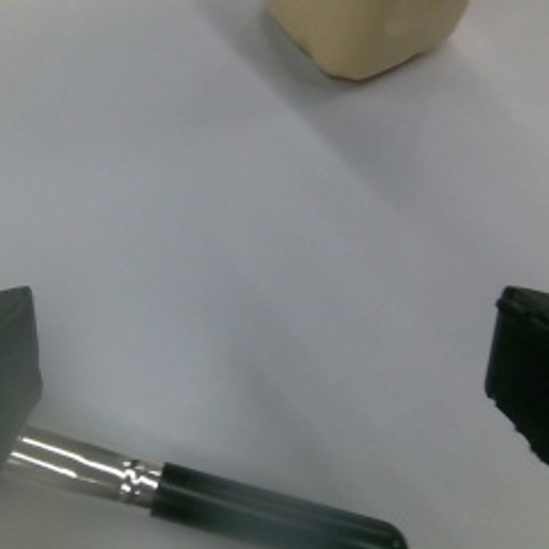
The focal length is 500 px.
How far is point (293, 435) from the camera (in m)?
0.175
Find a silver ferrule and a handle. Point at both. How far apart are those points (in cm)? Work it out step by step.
Silver ferrule: at (56, 460), depth ≈ 15.5 cm
Handle: at (204, 502), depth ≈ 15.2 cm
Difference in the image plane ≈ 4.8 cm
Depth difference = 15.5 − 15.2 = 0.3 cm
Straight-line distance = √(difference in the image plane² + depth difference²) = √(4.8² + 0.3²) = 4.8 cm
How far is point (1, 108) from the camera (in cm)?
23.1
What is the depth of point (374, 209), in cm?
21.3
